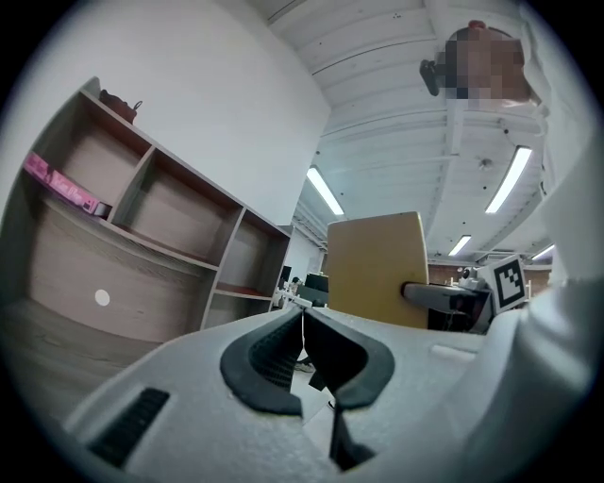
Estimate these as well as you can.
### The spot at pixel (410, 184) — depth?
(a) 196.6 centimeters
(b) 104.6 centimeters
(a) 196.6 centimeters

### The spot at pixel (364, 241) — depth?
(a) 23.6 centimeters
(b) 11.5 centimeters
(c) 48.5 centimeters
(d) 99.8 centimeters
(a) 23.6 centimeters

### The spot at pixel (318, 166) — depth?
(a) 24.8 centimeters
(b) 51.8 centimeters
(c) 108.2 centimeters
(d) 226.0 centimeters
(d) 226.0 centimeters

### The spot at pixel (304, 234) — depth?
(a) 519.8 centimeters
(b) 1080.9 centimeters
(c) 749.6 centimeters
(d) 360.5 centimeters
(a) 519.8 centimeters

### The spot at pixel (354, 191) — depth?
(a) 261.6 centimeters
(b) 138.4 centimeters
(a) 261.6 centimeters

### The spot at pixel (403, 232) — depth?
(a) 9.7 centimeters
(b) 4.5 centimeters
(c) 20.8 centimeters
(c) 20.8 centimeters

